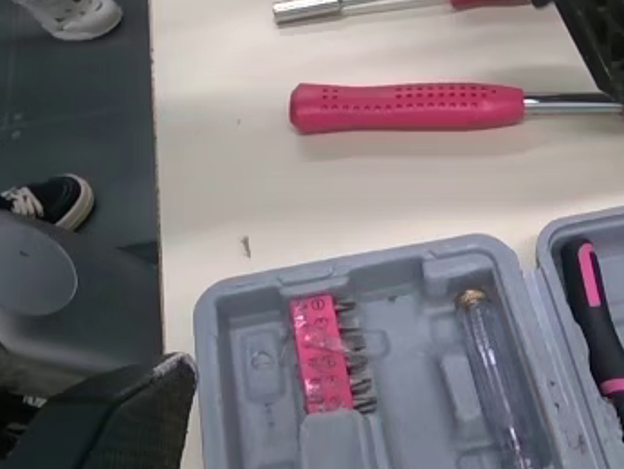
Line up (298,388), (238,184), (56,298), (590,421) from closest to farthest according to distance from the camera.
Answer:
(590,421), (298,388), (238,184), (56,298)

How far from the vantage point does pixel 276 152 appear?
1.075 feet

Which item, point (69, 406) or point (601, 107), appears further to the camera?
point (601, 107)

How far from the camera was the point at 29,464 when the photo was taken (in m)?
0.066

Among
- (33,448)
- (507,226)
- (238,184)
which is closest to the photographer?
(33,448)

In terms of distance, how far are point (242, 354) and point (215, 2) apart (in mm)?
210

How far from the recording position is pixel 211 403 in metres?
0.246

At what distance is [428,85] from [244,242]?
106 mm

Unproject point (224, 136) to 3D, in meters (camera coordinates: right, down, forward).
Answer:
(-0.040, -0.045, 0.339)

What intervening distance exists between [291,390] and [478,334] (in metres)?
0.070

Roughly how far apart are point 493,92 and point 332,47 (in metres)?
0.090

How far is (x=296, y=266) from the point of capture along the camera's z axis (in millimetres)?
266

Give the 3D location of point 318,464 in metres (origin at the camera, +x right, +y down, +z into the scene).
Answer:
(0.002, 0.075, 0.224)

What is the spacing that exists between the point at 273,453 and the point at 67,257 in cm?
20.7

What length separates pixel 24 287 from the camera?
0.369 metres

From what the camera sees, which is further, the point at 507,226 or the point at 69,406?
the point at 507,226

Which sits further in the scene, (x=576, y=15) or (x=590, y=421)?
(x=576, y=15)

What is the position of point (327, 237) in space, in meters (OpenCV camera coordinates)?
(0.007, 0.001, 0.297)

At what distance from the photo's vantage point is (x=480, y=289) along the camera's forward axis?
10.07 inches

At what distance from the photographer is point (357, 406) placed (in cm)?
23.9

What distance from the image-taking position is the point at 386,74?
0.342 metres

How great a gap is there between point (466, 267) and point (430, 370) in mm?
40

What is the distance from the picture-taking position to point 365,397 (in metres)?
0.240
